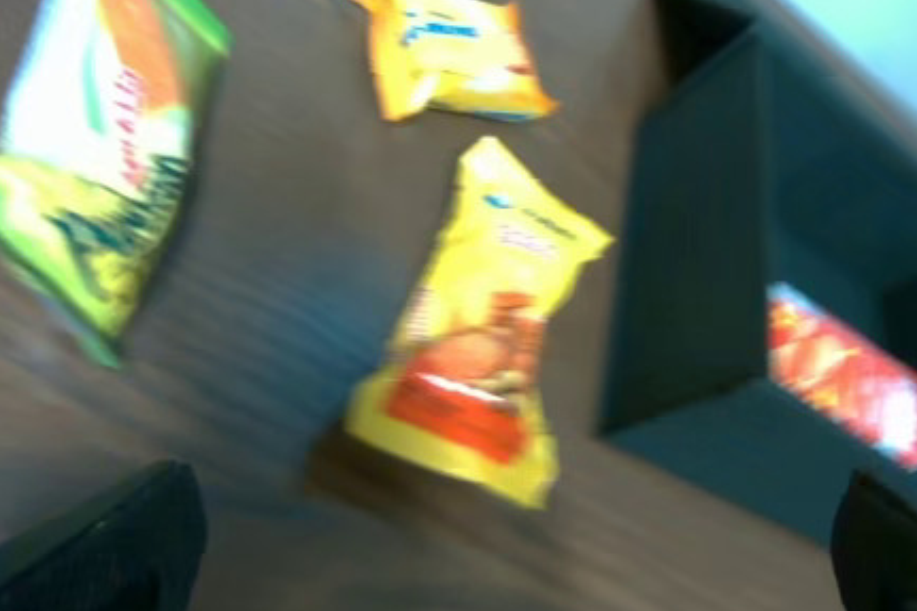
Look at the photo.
jaw alignment to the green packet at (x=75, y=182) = Left: 10.5 centimeters, up: 1.5 centimeters.
up-down alignment to the small yellow packet at (x=445, y=41), tool frame = Up: 2.8 centimeters.
the small yellow packet at (x=445, y=41) lateral position vs fingertips = Left: 2.7 centimeters.
the green packet at (x=75, y=182) forward distance from tips along the tool axis = 8.5 centimeters.
fingertips to the small yellow packet at (x=445, y=41) along approach axis = 21.1 centimeters.
